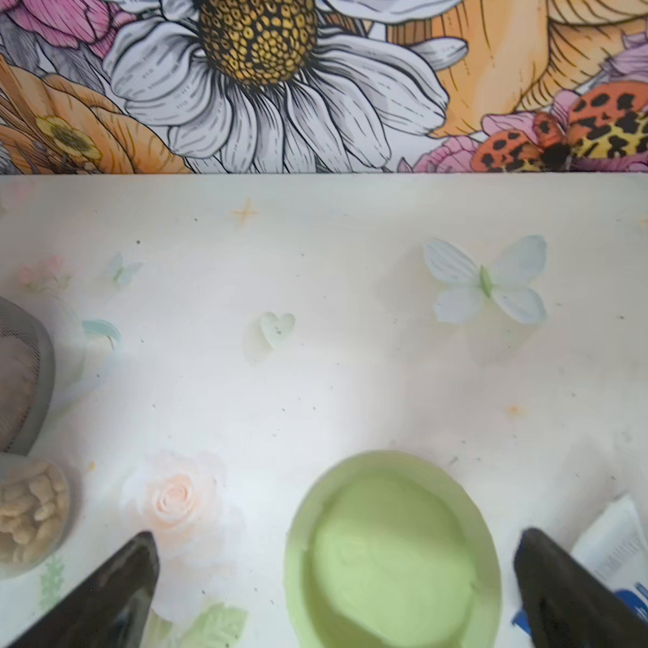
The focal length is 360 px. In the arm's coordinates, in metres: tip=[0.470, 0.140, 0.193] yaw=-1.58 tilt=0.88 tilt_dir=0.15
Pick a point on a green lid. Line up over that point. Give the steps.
Green lid: pixel (393, 555)
Going straight down, the gripper lands at: (364, 531)
Gap right in the image ≈ 0.011 m
Gap up in the image ≈ -0.008 m
Image right, in the arm's axes = (cos(yaw), sin(yaw)) = (cos(-1.58), sin(-1.58)) = (-0.009, -1.000)
Image up, in the arm's axes = (-sin(yaw), cos(yaw)) = (1.000, -0.009)
Move = gap right × image right + gap up × image up = 0.011 × (-0.009, -1.000) + (-0.008) × (1.000, -0.009) = (-0.008, -0.011) m
Goal = tip + move = (0.470, 0.140) + (-0.008, -0.011) = (0.462, 0.129) m
Distance to move = √((-0.008)² + (-0.011)²) = 0.014 m
Lined up to begin with (within 0.02 m)? 0.014 < 0.02, so yes
